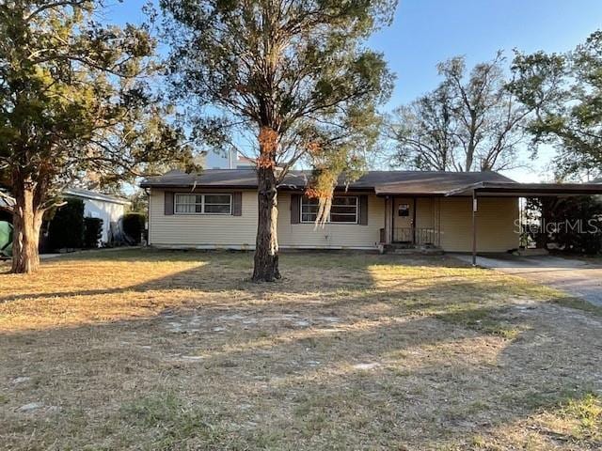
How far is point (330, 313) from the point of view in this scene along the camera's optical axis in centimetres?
671

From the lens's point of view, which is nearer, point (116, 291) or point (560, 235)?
point (116, 291)

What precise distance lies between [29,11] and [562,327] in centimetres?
1052

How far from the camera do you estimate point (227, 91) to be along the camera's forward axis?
918 cm

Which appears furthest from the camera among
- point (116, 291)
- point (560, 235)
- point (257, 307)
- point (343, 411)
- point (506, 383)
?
point (560, 235)

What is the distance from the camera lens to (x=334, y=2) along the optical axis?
8422 mm

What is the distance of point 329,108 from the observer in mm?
9438

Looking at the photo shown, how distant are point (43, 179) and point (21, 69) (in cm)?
353

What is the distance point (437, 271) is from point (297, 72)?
616 cm

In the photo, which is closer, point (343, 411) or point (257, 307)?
point (343, 411)

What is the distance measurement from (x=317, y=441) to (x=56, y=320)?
15.0ft

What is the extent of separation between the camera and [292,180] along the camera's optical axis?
1755 centimetres

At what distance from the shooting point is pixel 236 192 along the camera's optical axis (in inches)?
703

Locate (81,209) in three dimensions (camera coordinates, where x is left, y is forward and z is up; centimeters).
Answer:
(879, 1869, 66)

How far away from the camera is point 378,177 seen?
64.7 feet

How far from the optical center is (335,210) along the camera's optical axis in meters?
18.3

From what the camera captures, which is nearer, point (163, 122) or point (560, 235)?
point (163, 122)

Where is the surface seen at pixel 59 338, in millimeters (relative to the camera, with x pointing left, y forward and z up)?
(2635, 5102, -1238)

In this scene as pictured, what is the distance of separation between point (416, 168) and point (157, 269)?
24.3 metres

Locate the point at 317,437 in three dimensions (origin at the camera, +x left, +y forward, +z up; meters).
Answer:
(-0.10, 2.82, -1.28)

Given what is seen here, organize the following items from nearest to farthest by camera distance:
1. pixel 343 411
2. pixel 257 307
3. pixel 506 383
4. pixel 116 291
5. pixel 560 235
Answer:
1. pixel 343 411
2. pixel 506 383
3. pixel 257 307
4. pixel 116 291
5. pixel 560 235

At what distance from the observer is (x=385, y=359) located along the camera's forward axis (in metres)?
4.51

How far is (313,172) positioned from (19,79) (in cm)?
578
